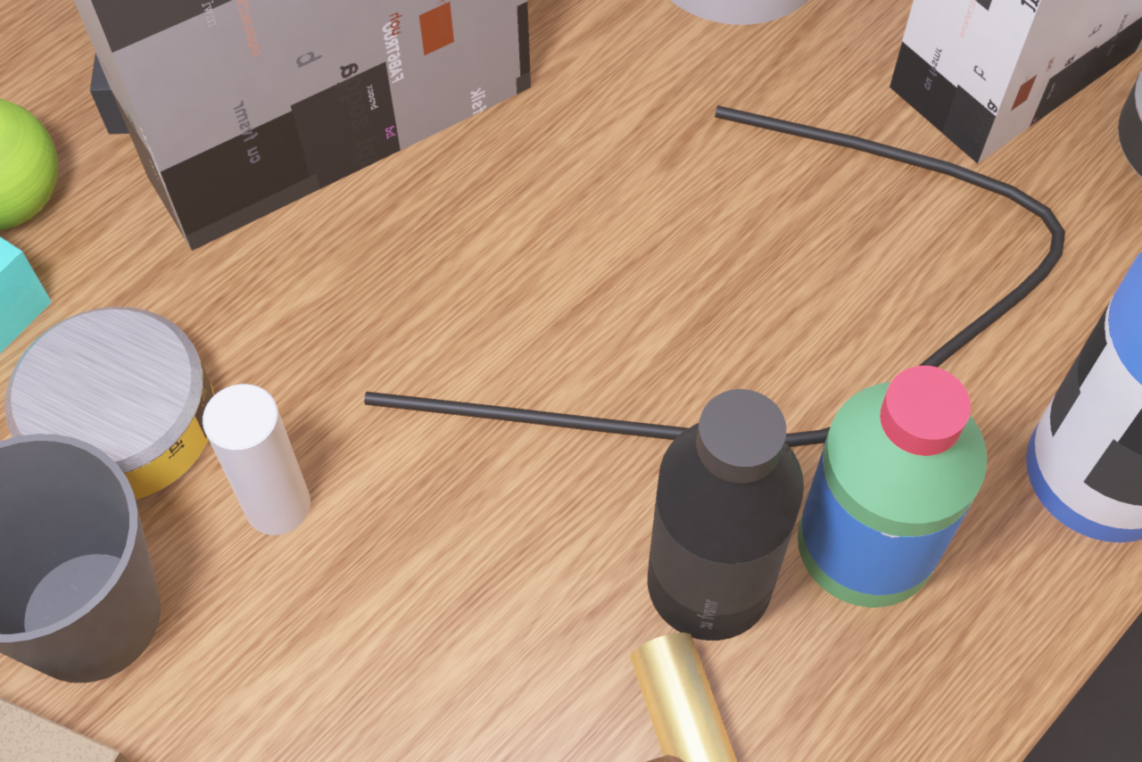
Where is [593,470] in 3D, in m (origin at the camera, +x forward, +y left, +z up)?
(0.659, -0.010, -0.040)

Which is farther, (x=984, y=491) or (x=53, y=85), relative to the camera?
(x=53, y=85)

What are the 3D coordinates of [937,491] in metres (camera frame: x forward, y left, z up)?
(0.545, -0.134, -0.040)

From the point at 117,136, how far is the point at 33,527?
0.23m

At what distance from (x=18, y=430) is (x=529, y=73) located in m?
0.30

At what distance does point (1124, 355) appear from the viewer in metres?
0.55

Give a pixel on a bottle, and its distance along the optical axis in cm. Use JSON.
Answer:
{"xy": [891, 487], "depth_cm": 54.6}

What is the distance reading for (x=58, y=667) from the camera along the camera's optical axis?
0.58m

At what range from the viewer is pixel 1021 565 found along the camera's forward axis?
2.090 feet

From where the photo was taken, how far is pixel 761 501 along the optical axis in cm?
52.4

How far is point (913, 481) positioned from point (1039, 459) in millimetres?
125

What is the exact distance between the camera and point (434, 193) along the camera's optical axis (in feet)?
2.40

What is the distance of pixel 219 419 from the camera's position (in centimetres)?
57.7

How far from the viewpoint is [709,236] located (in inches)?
28.36

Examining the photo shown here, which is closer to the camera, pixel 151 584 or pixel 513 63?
pixel 151 584

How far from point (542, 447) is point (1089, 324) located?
0.26 meters

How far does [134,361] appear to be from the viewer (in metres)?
0.65

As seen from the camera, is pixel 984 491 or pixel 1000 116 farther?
pixel 1000 116

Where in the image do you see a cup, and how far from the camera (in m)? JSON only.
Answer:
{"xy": [71, 561], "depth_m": 0.635}
